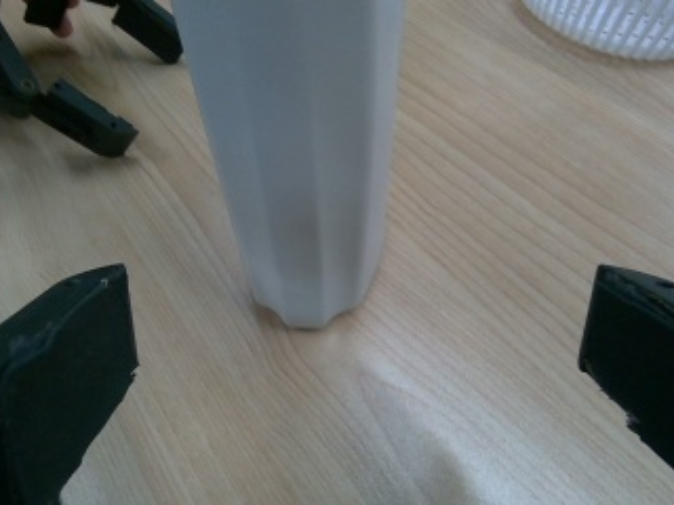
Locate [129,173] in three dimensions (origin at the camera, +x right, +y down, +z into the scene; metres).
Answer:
(-0.103, -0.039, 0.222)

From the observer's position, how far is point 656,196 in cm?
20.8

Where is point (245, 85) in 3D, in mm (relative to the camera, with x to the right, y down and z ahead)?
(-19, -35, 96)

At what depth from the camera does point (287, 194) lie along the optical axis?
0.386ft

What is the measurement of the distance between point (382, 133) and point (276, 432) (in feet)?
0.336

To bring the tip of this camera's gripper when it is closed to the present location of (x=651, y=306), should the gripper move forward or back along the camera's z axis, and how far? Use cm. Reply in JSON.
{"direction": "back", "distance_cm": 4.1}

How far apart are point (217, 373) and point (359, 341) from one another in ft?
0.173

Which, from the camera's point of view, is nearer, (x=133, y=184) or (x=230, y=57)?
(x=230, y=57)

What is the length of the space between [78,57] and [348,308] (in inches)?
9.56

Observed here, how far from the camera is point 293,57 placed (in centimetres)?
9.1

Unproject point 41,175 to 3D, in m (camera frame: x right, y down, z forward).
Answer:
(-0.148, -0.039, 0.221)

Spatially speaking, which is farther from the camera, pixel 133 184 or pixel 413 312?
pixel 133 184

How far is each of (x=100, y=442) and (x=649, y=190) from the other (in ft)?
0.807

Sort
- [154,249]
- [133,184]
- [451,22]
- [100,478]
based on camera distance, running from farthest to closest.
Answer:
[451,22] > [133,184] > [154,249] > [100,478]

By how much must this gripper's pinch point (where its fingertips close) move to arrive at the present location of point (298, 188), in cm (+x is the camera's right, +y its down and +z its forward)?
(-1.3, -2.3, 0.4)

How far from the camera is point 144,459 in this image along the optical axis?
0.148 meters

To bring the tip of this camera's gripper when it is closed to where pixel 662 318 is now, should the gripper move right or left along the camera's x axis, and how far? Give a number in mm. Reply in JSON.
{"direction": "right", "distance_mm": 44}

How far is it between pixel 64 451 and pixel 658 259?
0.696ft

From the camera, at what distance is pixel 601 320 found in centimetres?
8.1

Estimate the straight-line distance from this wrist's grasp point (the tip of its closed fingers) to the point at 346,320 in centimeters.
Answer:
6.6

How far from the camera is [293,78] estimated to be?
94 millimetres

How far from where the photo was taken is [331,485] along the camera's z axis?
14.4 centimetres

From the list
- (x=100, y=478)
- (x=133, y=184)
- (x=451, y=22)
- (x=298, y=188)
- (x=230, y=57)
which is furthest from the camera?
(x=451, y=22)

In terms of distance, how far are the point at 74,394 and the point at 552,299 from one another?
0.550 ft

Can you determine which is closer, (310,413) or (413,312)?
(310,413)

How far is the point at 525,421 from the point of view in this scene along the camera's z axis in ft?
0.509

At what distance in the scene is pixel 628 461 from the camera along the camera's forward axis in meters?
0.148
